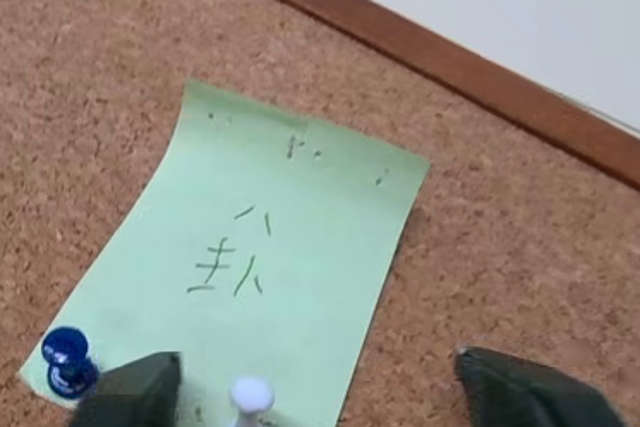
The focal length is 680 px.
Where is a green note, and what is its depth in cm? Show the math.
Pixel: (247, 261)
Endpoints: (112, 238), (365, 331)
Size in the image = √((365 - 112)² + (331 - 238)²) = 270 px
Actual size ≈ 5.1 cm
Depth = focal length × actual size / size in the image = 680 × 5.1 / 270 = 12.8 cm
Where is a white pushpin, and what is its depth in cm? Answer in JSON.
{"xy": [251, 393], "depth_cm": 9.9}
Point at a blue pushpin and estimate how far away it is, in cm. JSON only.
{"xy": [72, 372], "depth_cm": 10.4}
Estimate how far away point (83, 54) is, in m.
0.160
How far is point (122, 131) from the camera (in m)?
0.146
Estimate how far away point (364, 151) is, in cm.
15.0
